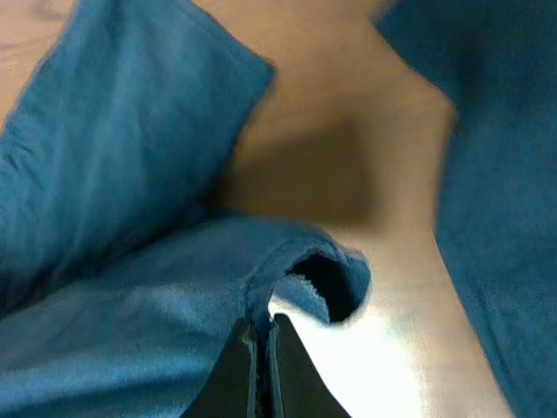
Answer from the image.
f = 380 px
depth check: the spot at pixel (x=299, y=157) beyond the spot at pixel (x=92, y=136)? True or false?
False
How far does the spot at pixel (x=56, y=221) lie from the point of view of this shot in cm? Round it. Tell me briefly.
Roughly 44 cm from the viewpoint.
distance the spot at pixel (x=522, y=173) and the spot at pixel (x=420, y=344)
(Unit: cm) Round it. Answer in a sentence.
That's roughly 16 cm.
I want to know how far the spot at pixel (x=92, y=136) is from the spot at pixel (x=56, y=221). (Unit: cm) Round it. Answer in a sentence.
That's roughly 11 cm.
